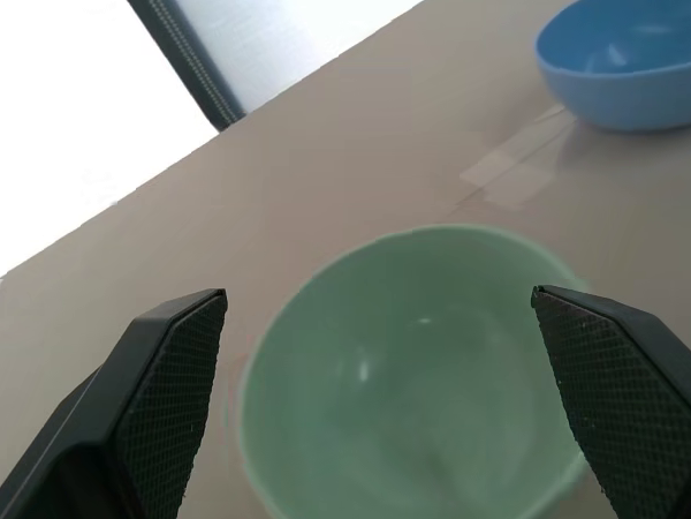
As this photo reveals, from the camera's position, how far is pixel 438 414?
0.195 meters

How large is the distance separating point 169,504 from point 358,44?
0.647 meters

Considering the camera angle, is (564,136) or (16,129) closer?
(564,136)

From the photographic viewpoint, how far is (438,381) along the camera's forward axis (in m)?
0.206

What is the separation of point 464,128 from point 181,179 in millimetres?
381

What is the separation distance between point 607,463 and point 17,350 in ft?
1.747

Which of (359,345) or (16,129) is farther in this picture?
(16,129)

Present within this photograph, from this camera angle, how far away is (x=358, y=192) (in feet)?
1.177

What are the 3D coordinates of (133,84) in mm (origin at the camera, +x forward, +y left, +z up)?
(776, 370, 305)

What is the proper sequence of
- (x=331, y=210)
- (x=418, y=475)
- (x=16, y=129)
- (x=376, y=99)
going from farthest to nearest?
(x=16, y=129), (x=376, y=99), (x=331, y=210), (x=418, y=475)

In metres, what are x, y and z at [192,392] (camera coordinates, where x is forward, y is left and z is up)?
(0.079, 0.027, -0.024)

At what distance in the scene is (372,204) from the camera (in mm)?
336

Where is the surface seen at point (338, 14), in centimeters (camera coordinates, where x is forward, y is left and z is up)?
(83.5, 1.4, 45.6)

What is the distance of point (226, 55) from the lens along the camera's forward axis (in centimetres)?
82.5

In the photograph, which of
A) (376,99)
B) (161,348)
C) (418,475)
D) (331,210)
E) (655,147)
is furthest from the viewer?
(376,99)

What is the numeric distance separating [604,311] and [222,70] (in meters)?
0.883

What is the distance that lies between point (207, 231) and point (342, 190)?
5.85 inches

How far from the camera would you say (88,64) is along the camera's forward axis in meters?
0.727

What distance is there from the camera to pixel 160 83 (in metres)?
0.792

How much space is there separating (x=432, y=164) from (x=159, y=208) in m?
0.354

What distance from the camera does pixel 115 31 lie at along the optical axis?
719 mm

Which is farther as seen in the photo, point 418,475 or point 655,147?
point 655,147

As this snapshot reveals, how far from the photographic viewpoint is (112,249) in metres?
0.517
